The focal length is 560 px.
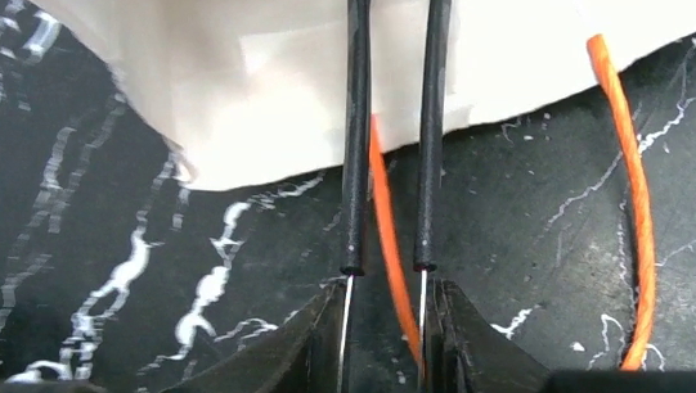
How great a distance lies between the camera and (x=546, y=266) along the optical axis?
0.16 meters

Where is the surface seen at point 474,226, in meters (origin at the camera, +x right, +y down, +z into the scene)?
(0.040, 0.010, 0.171)

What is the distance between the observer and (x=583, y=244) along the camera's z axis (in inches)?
6.25

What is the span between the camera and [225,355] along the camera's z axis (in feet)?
0.62

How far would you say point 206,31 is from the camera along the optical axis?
0.21m

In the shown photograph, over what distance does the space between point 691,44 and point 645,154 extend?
3.9cm

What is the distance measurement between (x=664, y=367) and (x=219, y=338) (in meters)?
0.14

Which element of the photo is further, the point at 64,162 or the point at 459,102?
the point at 64,162

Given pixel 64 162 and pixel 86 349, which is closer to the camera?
pixel 86 349

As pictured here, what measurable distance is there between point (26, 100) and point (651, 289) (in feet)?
0.81

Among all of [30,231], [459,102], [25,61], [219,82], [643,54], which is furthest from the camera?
[25,61]

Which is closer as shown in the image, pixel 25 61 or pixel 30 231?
pixel 30 231

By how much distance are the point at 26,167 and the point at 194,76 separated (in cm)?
8.5

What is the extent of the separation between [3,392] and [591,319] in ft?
0.49

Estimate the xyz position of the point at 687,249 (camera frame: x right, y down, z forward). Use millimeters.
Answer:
(98, 15, 149)

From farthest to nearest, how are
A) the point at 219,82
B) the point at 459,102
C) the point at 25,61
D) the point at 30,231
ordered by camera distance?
the point at 25,61 → the point at 30,231 → the point at 219,82 → the point at 459,102

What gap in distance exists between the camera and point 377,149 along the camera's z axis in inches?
7.00

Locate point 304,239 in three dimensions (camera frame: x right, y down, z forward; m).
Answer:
(-0.014, 0.015, 0.189)

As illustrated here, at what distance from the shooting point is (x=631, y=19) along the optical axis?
0.516 feet

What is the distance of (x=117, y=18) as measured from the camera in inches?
5.26

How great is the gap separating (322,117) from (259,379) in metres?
0.12

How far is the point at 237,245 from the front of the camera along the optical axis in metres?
0.20

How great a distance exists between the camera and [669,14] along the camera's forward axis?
150 millimetres
